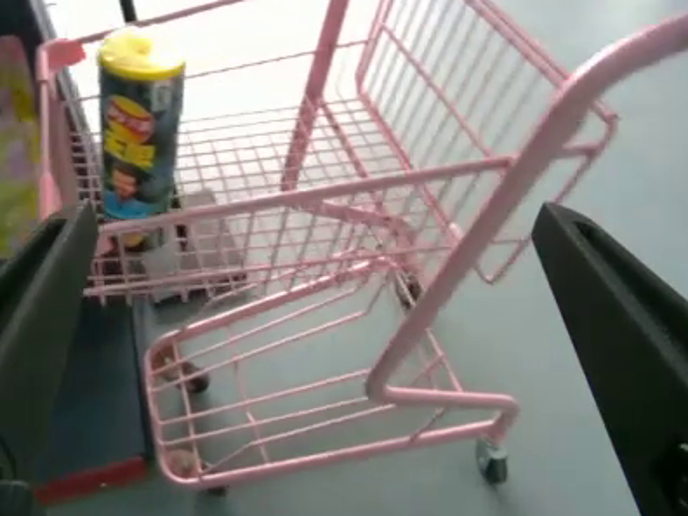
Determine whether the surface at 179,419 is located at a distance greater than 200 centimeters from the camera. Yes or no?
no
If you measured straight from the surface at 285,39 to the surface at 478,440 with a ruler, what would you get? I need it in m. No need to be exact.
1.53 meters
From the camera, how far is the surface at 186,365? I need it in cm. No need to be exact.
103 centimeters
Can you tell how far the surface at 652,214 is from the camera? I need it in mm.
1540 millimeters
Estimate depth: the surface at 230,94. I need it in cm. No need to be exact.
180 centimeters
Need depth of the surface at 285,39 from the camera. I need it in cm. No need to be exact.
202 centimeters
